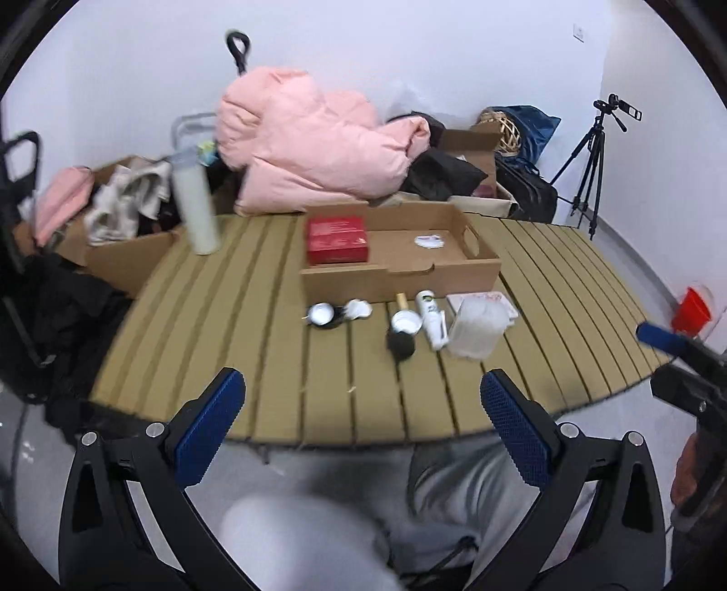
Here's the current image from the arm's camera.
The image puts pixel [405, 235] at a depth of 22.2 inches.
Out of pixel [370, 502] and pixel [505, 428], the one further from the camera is pixel [370, 502].
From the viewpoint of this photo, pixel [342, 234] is 19.4 inches away.
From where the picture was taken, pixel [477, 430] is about 10.9 inches away.
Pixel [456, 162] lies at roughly 24.8 inches from the camera.
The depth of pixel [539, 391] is 12.1 inches.
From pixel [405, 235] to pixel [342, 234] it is 5.6 inches.
